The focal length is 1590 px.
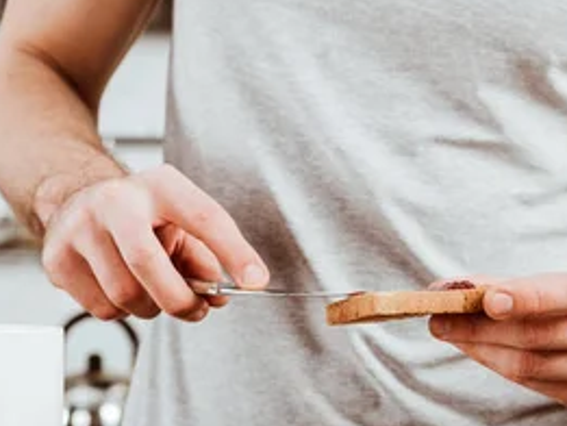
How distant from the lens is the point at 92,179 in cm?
126

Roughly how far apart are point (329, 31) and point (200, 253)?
31 centimetres

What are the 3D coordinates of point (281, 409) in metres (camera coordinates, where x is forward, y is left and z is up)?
(1.30, 0.00, -0.16)

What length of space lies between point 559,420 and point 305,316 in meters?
0.22

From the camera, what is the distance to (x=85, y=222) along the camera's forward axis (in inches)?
40.6

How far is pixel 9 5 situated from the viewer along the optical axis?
1506 mm

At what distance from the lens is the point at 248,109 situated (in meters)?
1.32

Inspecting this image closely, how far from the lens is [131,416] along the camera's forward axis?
1398mm

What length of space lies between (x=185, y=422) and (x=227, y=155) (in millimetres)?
228

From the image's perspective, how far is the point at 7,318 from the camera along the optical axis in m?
3.06

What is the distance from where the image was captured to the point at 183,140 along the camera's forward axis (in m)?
1.38

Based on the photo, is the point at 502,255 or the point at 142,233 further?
the point at 502,255

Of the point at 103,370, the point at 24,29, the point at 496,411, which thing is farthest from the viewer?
the point at 103,370

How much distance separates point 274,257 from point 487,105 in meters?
0.21

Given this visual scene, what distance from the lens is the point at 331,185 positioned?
4.26 feet

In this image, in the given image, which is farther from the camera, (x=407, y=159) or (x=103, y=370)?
(x=103, y=370)

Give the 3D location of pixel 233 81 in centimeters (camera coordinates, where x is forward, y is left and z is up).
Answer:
(133, 4, 11)

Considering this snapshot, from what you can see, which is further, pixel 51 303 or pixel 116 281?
pixel 51 303

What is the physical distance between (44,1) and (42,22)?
2cm

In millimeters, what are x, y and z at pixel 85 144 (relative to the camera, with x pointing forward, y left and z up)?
(1350, 166, 57)

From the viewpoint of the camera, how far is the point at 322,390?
129 cm

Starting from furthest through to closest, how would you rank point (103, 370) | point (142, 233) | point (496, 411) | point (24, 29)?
1. point (103, 370)
2. point (24, 29)
3. point (496, 411)
4. point (142, 233)

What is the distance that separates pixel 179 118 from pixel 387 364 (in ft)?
0.96
